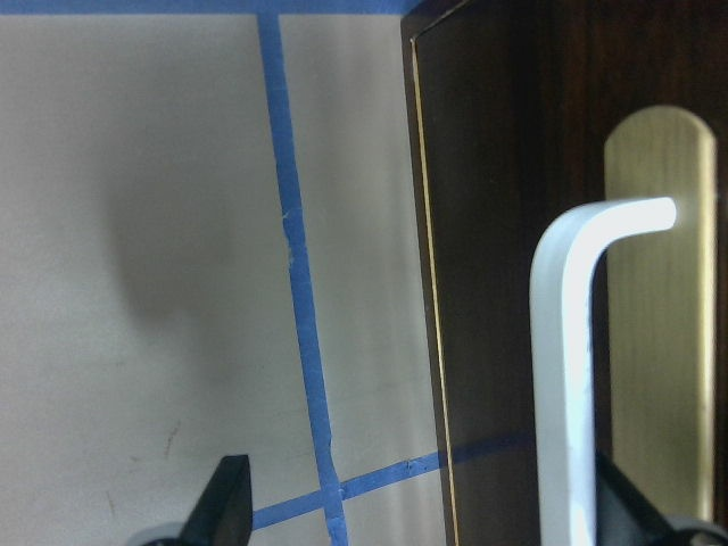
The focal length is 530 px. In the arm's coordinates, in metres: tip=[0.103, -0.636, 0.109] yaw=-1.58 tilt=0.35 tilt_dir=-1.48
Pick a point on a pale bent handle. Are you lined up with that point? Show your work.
Pale bent handle: at (568, 377)
Going straight down, the gripper lands at: (317, 375)
Gap right in the picture ≈ 0.023 m
Gap up in the picture ≈ 0.035 m
Picture right, in the arm's axes = (cos(yaw), sin(yaw)) = (cos(-1.58), sin(-1.58)) = (-0.009, -1.000)
Picture up, in the arm's axes = (-sin(yaw), cos(yaw)) = (1.000, -0.009)
Move = gap right × picture right + gap up × picture up = 0.023 × (-0.009, -1.000) + 0.035 × (1.000, -0.009) = (0.035, -0.023) m
Target = tip + move = (0.103, -0.636) + (0.035, -0.023) = (0.138, -0.659) m
Length of the move = √(0.035² + (-0.023)²) = 0.042 m
Lined up (within 0.02 m)? 0.042 ≥ 0.02, so no
